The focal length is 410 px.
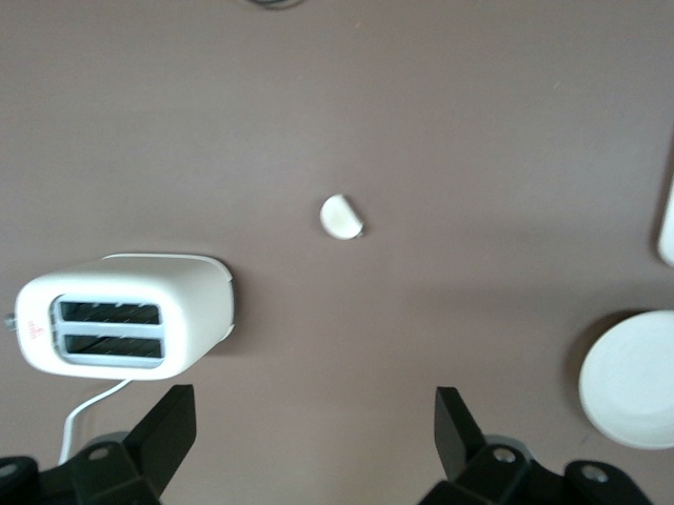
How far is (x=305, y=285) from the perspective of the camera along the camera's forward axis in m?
0.615

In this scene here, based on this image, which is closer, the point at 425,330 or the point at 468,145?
the point at 468,145

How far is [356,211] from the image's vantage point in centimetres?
59.0

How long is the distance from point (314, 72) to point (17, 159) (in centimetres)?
48.5

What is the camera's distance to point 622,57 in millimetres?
522

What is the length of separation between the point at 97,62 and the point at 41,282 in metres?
0.337

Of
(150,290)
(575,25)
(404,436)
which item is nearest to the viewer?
(150,290)

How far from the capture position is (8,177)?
25.16 inches

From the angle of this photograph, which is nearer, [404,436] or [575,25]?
[575,25]

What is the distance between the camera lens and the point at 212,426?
66.9cm

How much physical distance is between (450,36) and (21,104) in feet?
2.104

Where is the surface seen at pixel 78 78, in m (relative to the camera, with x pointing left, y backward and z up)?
(0.391, -0.603, 0.267)

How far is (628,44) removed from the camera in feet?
1.704

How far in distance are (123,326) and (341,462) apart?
0.395 metres

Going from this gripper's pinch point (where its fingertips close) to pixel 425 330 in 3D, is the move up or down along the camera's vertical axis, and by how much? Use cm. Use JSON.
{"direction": "down", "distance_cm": 4.7}

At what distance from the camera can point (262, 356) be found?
640 millimetres

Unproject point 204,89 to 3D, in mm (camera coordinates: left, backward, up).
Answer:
(196, -586, 241)

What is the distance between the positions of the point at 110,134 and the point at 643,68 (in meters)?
0.746

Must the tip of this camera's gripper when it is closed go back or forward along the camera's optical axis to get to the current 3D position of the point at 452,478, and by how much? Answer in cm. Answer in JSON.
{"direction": "back", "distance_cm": 3.3}

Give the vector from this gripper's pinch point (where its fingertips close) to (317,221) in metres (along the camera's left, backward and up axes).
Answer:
(0.023, -0.434, 0.114)

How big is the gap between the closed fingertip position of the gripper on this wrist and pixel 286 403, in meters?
0.518

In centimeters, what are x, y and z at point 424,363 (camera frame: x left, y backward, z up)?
(-12.7, -61.3, -16.0)

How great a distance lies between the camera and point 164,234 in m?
0.627

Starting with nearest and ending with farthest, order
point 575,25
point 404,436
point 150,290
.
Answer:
point 150,290, point 575,25, point 404,436

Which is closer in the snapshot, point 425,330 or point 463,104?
point 463,104

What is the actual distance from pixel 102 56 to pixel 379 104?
414 millimetres

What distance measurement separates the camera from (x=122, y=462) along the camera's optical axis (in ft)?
0.349
